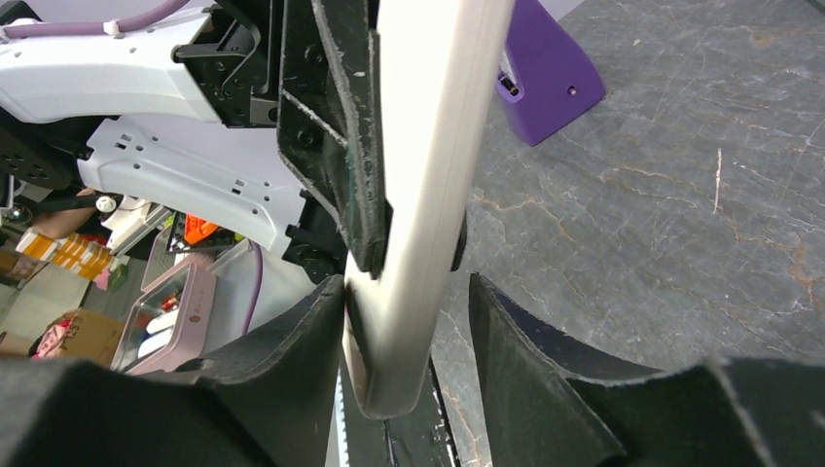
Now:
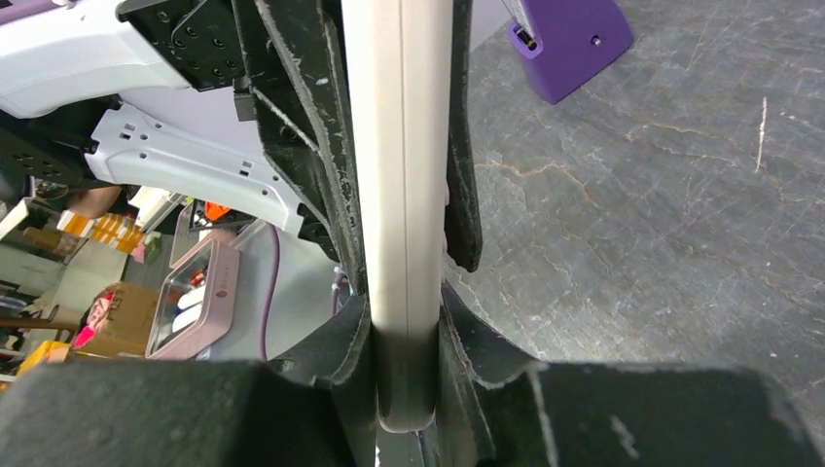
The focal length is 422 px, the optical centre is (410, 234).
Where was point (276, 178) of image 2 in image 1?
[268, 197]
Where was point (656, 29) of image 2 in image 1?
[625, 85]
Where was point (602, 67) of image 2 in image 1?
[578, 115]
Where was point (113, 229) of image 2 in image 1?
[77, 253]
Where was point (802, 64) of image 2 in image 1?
[749, 122]
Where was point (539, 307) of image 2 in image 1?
hidden
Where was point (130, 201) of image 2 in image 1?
[104, 223]
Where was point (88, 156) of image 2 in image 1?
[80, 162]
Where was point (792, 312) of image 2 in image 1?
[749, 341]
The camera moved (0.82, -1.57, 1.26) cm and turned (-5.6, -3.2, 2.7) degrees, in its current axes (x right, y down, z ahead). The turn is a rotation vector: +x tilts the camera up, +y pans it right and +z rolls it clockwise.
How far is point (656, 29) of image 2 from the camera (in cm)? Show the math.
In image 1: (625, 85)
Lens distortion: small
Corrected for the turn = (625, 85) rotated by (5.6, 3.2, -2.7) degrees = (657, 20)
Shift in y = 20 - 29 = -9 px, too small to triangulate
Depth ≈ 43.2 cm
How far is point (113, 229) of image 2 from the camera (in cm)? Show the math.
In image 1: (77, 253)
Lens distortion: small
Corrected for the turn = (77, 253) rotated by (5.6, 3.2, -2.7) degrees = (114, 226)
Shift in y = 226 - 229 = -3 px, too small to triangulate
Depth ≈ 385.5 cm
